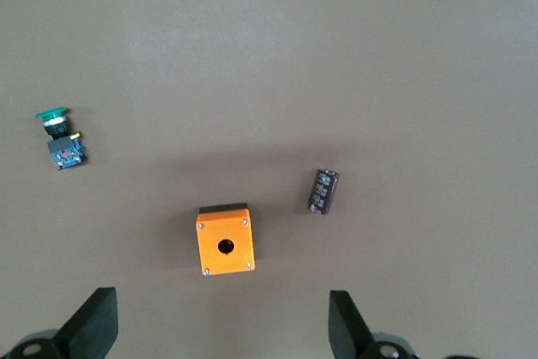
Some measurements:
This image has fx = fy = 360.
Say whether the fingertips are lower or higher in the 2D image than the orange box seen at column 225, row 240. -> In the 2D image, the fingertips appear lower than the orange box seen at column 225, row 240.
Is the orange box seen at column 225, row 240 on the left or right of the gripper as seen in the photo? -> Looks like left.
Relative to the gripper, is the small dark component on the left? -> nope
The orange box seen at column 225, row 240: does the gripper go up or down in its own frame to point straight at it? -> You'd move down.
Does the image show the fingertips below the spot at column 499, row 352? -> Nope.
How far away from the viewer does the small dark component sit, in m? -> The small dark component sits about 0.521 metres away.
